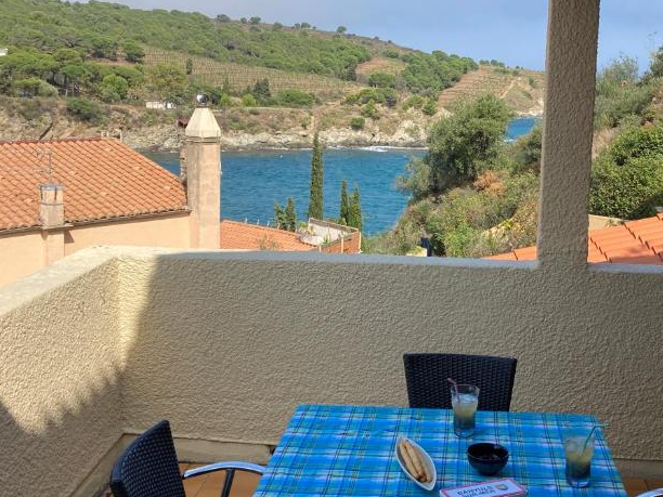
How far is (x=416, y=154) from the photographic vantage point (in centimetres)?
3101

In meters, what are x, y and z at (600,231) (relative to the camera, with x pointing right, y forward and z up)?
(2.38, 6.67, 0.15)

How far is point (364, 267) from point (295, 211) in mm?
31191

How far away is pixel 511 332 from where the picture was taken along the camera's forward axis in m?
3.68

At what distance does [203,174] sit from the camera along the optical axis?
18368 mm

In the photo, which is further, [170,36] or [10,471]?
[170,36]

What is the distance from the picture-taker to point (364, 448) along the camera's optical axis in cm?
238

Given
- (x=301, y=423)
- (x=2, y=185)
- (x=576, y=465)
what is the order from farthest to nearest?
(x=2, y=185) > (x=301, y=423) > (x=576, y=465)

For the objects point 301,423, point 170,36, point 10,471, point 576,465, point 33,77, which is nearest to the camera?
point 576,465

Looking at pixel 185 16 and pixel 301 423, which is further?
pixel 185 16

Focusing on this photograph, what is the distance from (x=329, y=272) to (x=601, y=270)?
4.24 feet

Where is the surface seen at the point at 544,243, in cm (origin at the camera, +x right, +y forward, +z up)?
(101, 362, 2)

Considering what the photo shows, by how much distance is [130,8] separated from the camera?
46.2 m

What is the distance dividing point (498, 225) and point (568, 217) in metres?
16.3

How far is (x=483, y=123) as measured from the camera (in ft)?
80.8

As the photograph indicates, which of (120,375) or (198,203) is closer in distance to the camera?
(120,375)

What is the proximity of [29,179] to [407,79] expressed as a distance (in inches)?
863

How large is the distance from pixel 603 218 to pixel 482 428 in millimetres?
15456

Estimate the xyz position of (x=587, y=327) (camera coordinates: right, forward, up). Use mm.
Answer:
(1220, 3616, -378)

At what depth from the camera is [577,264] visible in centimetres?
359

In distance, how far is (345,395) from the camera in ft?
12.6

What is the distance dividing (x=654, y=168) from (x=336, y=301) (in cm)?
1850

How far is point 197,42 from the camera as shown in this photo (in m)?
43.7
